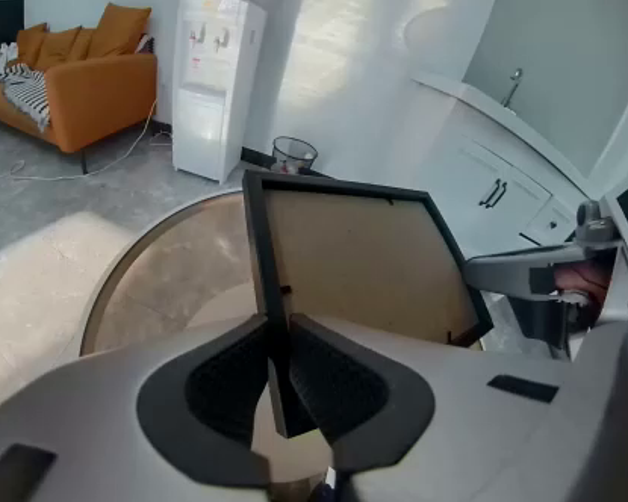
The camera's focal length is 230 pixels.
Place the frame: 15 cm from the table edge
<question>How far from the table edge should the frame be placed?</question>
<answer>The frame should be placed 15 cm from the table edge.</answer>
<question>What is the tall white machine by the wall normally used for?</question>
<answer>It is a water dispenser, used for dispensing drinking water.</answer>
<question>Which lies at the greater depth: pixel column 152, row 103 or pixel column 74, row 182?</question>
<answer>pixel column 152, row 103</answer>
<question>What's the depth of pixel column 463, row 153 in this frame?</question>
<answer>68.8 cm</answer>
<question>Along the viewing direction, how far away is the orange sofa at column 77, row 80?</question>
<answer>46.4 cm</answer>
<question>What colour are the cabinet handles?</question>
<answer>Black</answer>
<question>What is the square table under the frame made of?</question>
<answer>The table under the frame is actually round, not square, and its top looks like glass.</answer>
